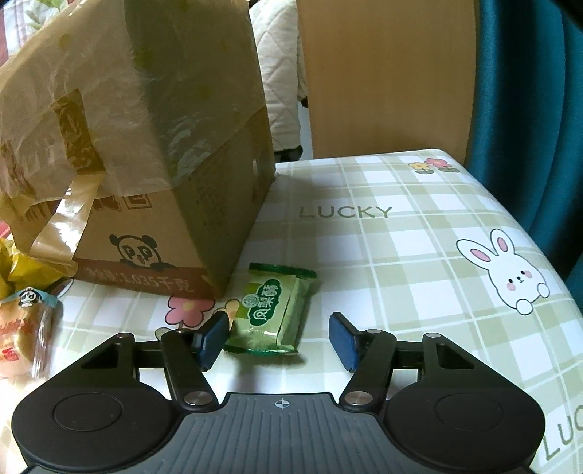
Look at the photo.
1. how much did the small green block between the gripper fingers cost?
can't tell what it cost just from a photo.
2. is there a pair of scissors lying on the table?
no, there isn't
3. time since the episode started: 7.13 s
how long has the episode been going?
7.13 s
4. I'd like the distance from the camera to the checked tablecloth at <418, 255>. Report lengths in cm. Number only.
20.0
5. How much deeper does pixel <388, 144> sit in the image than pixel <437, 150>? Report lengths in cm. Number only.
8.7
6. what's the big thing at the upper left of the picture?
it's a brown cardboard box with tape on it.
